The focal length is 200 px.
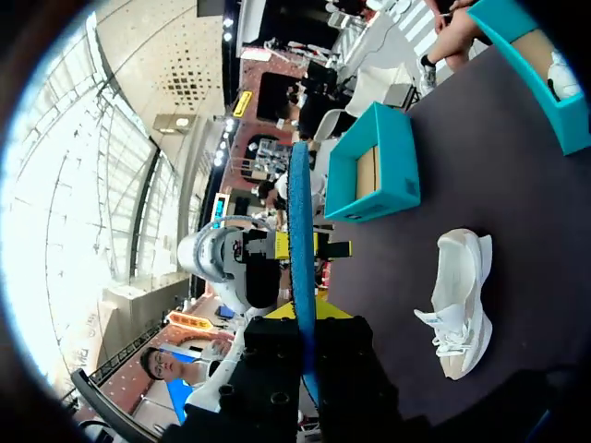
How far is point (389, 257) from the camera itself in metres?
0.56

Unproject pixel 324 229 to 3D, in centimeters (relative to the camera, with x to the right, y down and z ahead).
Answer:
(22.4, 3.4, 278.4)

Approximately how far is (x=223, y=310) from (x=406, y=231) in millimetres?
6001

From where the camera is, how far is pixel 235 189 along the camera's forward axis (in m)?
6.77

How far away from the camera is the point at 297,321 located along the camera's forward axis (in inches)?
3.15

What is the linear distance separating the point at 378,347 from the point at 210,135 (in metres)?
7.54

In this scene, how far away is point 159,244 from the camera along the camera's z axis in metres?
5.30

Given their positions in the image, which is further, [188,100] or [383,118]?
[188,100]

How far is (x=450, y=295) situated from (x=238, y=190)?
7263 mm

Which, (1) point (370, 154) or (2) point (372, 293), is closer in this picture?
(2) point (372, 293)

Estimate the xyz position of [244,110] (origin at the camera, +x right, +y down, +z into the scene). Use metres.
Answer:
(-1.941, -3.507, 4.856)

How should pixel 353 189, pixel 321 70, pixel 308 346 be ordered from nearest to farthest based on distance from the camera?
pixel 308 346
pixel 353 189
pixel 321 70

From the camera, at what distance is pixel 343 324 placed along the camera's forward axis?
0.267ft

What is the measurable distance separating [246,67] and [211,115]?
2.13 m

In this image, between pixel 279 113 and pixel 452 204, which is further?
pixel 279 113

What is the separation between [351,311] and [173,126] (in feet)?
24.60

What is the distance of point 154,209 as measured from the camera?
5.13 meters

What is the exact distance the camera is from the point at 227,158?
643.9 cm

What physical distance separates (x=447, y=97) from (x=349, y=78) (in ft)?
11.76

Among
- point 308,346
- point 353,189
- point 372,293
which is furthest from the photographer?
point 353,189

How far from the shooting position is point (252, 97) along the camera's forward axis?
5.34 m

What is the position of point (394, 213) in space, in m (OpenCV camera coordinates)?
(0.264, -0.041, 0.557)

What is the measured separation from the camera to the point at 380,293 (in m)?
0.56
